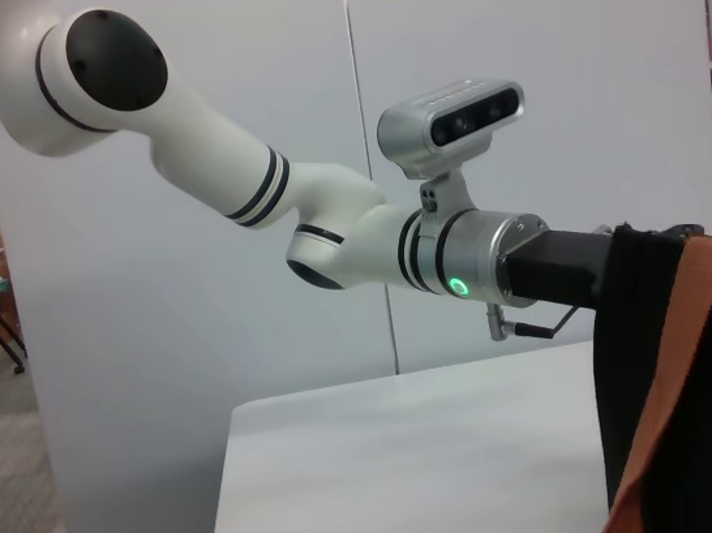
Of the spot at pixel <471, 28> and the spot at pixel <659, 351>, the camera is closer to the spot at pixel <659, 351>.
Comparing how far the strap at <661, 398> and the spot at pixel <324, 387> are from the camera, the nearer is the strap at <661, 398>.
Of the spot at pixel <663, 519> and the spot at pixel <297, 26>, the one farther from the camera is the spot at pixel <297, 26>.
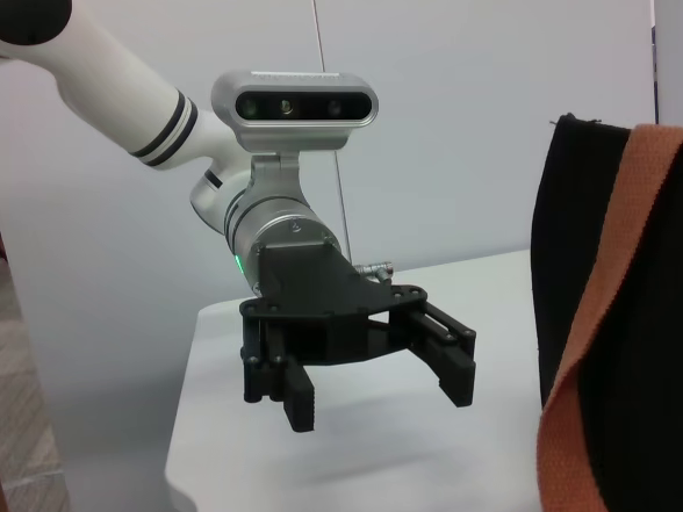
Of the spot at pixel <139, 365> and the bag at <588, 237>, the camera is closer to the bag at <588, 237>.
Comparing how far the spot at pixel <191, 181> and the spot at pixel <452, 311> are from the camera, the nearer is the spot at pixel <452, 311>.
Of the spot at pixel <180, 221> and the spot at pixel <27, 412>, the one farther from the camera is the spot at pixel <27, 412>.
